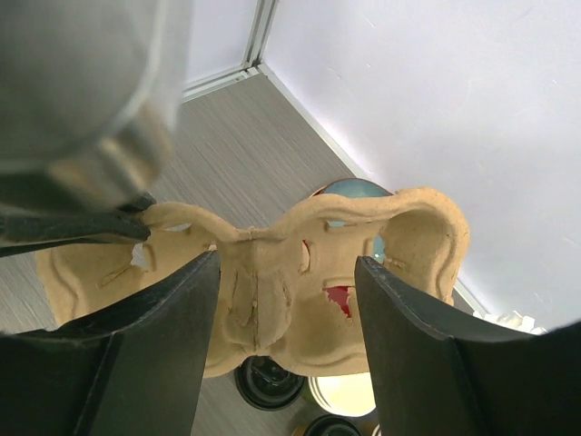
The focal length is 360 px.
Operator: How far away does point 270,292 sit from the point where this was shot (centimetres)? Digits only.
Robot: 16.5
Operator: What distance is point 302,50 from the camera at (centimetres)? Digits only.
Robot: 72.8
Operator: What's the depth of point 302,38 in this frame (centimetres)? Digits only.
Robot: 71.3
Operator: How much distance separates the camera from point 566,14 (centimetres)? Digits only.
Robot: 41.3
